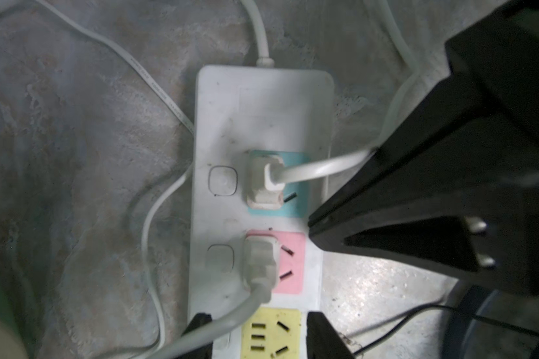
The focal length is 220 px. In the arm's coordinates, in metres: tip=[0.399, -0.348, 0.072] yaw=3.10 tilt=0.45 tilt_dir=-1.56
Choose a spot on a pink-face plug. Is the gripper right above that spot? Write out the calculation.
Pink-face plug: pixel (260, 264)
Where the gripper would land: (261, 273)
Gap right in the image ≈ 0.001 m
Gap up in the image ≈ 0.019 m
Image right, in the arm's axes = (cos(yaw), sin(yaw)) = (cos(3.10), sin(3.10)) = (-0.999, 0.042)
Image up, in the arm's axes = (-sin(yaw), cos(yaw)) = (-0.042, -0.999)
Move = gap right × image right + gap up × image up = 0.001 × (-0.999, 0.042) + 0.019 × (-0.042, -0.999) = (-0.002, -0.019) m
Target = tip + move = (0.399, -0.348) + (-0.002, -0.019) = (0.397, -0.367) m
Length of the move = √((-0.002)² + (-0.019)²) = 0.019 m
Lined up (within 0.02 m)? 0.019 < 0.02, so yes
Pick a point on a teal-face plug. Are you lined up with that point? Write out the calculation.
Teal-face plug: pixel (263, 182)
Where the gripper would land: (261, 273)
Gap right in the image ≈ 0.003 m
Gap up in the image ≈ 0.057 m
Image right, in the arm's axes = (cos(yaw), sin(yaw)) = (cos(3.10), sin(3.10)) = (-0.999, 0.042)
Image up, in the arm's axes = (-sin(yaw), cos(yaw)) = (-0.042, -0.999)
Move = gap right × image right + gap up × image up = 0.003 × (-0.999, 0.042) + 0.057 × (-0.042, -0.999) = (-0.005, -0.057) m
Target = tip + move = (0.399, -0.348) + (-0.005, -0.057) = (0.394, -0.405) m
Length of the move = √((-0.005)² + (-0.057)²) = 0.057 m
Lined up (within 0.02 m)? 0.057 ≥ 0.02, so no
